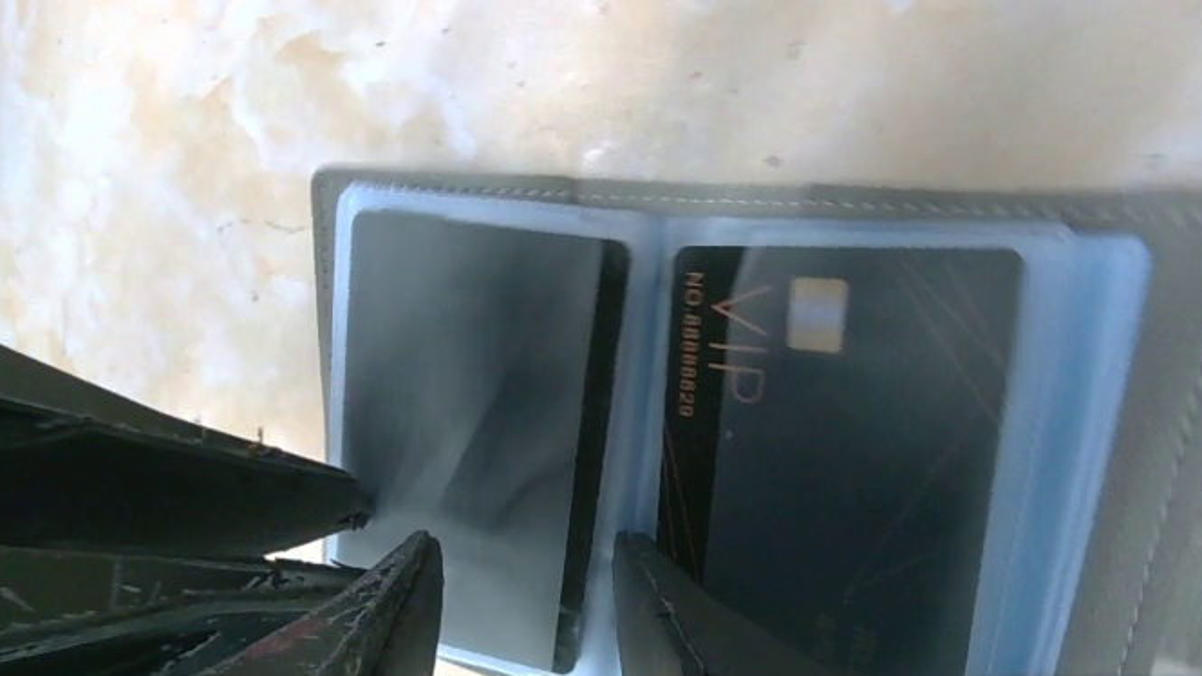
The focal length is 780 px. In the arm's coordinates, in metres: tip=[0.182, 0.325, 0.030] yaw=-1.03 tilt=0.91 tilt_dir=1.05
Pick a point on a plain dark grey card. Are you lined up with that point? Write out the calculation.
Plain dark grey card: pixel (483, 302)
Where the gripper would land if lowered straight down: (533, 545)
Gap right in the image ~ -0.009 m
Gap up in the image ~ 0.046 m
Image right, in the arm's axes = (cos(yaw), sin(yaw)) = (cos(-1.03), sin(-1.03)) = (0.515, -0.857)
Image up, in the arm's axes = (-sin(yaw), cos(yaw)) = (0.857, 0.515)
Move = gap right * image right + gap up * image up = -0.009 * (0.515, -0.857) + 0.046 * (0.857, 0.515) = (0.035, 0.031) m
Goal = tip + move = (0.182, 0.325) + (0.035, 0.031) = (0.217, 0.356) m
Length of the move = sqrt(0.035**2 + 0.031**2) = 0.047 m
Lined up (within 0.02 m)? 0.047 >= 0.02, so no
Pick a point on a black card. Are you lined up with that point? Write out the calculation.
Black card: pixel (839, 342)
Where the gripper would land if lowered straight down: (533, 545)
Gap right in the image ~ 0.054 m
Gap up in the image ~ 0.039 m
Image right, in the arm's axes = (cos(yaw), sin(yaw)) = (cos(-1.03), sin(-1.03)) = (0.515, -0.857)
Image up, in the arm's axes = (-sin(yaw), cos(yaw)) = (0.857, 0.515)
Move = gap right * image right + gap up * image up = 0.054 * (0.515, -0.857) + 0.039 * (0.857, 0.515) = (0.061, -0.026) m
Goal = tip + move = (0.182, 0.325) + (0.061, -0.026) = (0.243, 0.299) m
Length of the move = sqrt(0.061**2 + (-0.026)**2) = 0.066 m
Lined up (within 0.02 m)? 0.066 >= 0.02, so no
